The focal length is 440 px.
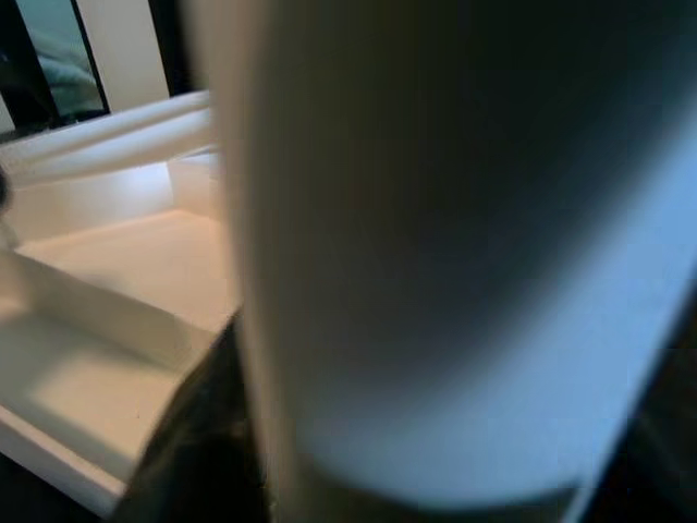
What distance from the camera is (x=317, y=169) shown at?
0.05 metres

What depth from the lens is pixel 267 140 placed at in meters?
0.06

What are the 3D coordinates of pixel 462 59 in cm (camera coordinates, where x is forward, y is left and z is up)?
(4.6, -1.2, 2.0)

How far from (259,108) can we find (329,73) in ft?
0.04

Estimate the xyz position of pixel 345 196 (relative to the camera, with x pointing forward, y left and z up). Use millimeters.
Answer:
(53, 0, 7)

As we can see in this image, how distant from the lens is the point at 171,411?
0.07 metres

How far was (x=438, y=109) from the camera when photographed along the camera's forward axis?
0.05 metres

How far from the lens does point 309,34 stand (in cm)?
5.0

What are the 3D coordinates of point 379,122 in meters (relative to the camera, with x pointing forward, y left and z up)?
(0.049, -0.003, 0.015)

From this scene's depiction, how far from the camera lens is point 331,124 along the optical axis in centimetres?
5.1

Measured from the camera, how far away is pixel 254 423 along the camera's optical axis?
2.45 inches

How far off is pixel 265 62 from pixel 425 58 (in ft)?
0.07

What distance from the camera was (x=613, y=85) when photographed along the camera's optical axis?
0.156ft

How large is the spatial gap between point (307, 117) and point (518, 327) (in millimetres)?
36

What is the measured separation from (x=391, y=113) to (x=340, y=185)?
10 mm

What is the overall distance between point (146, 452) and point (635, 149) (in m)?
0.08

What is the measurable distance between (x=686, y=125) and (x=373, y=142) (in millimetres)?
35

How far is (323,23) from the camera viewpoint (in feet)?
0.16
